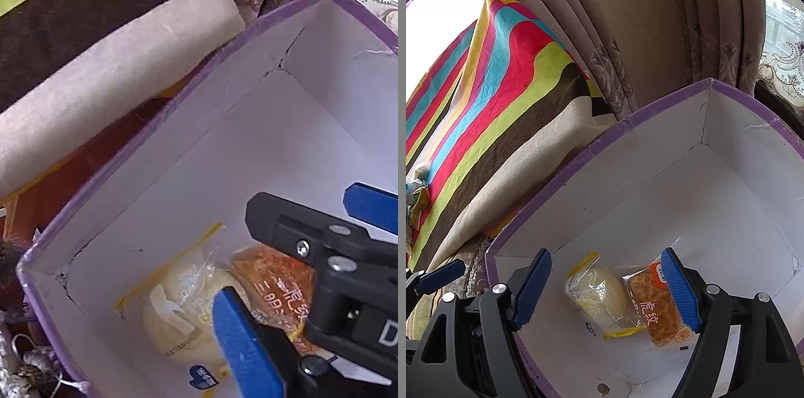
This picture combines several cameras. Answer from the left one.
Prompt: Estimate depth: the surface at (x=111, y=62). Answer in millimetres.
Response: 139

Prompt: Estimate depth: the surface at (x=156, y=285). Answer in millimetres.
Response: 205

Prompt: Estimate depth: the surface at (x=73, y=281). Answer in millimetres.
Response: 240

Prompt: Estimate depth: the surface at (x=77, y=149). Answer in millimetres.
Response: 138

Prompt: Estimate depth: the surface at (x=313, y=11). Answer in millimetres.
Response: 263

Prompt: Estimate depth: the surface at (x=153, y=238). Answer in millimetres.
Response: 263

